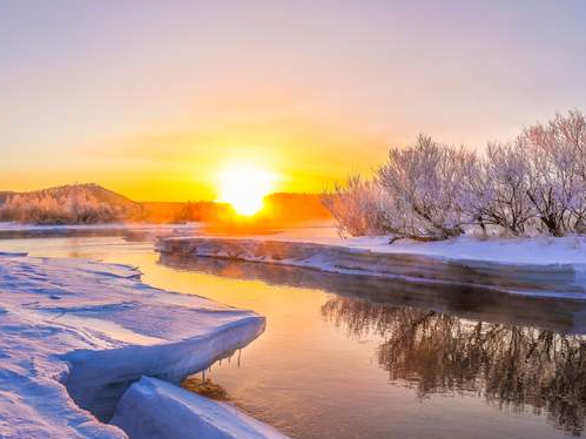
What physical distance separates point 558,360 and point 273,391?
498 centimetres

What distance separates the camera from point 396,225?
2431cm

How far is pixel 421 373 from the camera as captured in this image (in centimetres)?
739

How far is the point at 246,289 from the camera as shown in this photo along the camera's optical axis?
15550 millimetres

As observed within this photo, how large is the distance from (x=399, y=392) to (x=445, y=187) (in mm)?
17822

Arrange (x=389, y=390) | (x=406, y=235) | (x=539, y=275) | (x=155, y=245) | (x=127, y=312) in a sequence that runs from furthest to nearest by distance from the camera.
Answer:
1. (x=155, y=245)
2. (x=406, y=235)
3. (x=539, y=275)
4. (x=127, y=312)
5. (x=389, y=390)

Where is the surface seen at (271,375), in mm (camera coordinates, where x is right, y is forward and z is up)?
(-298, 7110, -2224)

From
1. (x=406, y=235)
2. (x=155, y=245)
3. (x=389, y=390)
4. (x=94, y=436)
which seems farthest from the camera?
(x=155, y=245)

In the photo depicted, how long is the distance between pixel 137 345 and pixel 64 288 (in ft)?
16.1

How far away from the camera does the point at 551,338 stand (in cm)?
951

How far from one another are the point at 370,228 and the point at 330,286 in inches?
448

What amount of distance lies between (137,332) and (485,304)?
9847 mm

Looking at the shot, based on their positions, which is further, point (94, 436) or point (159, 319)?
point (159, 319)

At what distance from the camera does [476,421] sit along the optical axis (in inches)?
220

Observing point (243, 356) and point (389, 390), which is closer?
point (389, 390)

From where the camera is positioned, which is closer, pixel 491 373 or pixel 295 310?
pixel 491 373

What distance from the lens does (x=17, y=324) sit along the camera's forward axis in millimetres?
6408

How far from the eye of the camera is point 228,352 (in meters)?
7.81

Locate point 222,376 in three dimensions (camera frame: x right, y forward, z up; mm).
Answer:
(-998, 7104, -2231)

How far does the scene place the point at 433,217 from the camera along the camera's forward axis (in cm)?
2315

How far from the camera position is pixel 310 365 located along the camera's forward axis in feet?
25.2

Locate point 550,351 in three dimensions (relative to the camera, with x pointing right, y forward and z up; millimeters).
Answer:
(4583, 8686, -2354)

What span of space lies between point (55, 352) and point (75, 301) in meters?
3.49
